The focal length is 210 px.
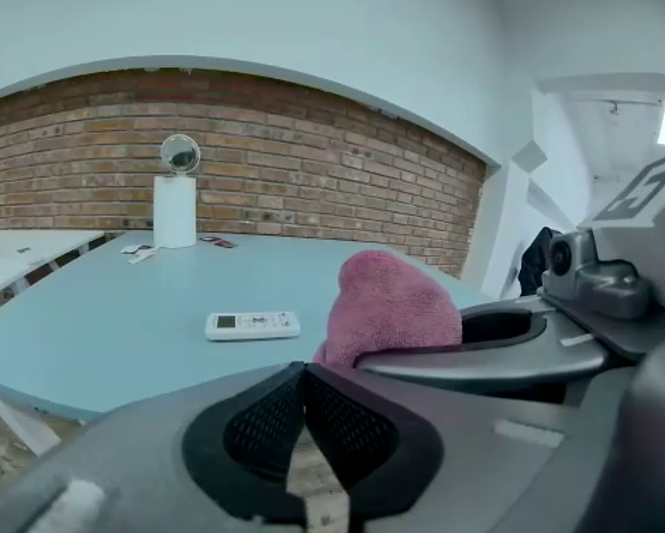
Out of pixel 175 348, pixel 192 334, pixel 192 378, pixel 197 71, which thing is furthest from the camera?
pixel 197 71

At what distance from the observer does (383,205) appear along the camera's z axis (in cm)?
109.1

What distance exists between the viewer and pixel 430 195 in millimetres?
1205

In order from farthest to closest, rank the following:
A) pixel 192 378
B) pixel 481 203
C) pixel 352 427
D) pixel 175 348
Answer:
1. pixel 481 203
2. pixel 175 348
3. pixel 192 378
4. pixel 352 427

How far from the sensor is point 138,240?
0.536m

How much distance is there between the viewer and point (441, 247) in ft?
4.551

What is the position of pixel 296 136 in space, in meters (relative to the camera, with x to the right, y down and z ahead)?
(-0.141, -0.556, 0.804)

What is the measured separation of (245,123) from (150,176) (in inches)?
17.60

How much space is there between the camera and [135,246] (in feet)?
1.511

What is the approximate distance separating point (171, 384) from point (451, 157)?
159.7 cm

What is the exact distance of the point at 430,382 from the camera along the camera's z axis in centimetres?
7.3

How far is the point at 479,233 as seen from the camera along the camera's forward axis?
1.457m

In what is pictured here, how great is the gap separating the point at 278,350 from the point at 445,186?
1.396 m

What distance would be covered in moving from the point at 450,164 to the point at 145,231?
5.446 feet

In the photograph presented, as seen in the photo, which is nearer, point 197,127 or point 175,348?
point 175,348

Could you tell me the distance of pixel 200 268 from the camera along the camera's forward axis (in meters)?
0.445

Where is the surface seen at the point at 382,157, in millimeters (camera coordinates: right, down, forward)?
(263, -546, 999)

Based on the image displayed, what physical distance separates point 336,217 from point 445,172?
0.804 meters

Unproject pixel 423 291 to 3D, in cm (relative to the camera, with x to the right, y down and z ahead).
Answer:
(4.8, 1.3, 10.9)

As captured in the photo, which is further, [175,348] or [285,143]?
[285,143]

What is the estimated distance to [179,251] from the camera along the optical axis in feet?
1.695

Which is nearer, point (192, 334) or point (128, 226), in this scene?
point (192, 334)

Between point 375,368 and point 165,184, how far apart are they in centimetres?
68.3
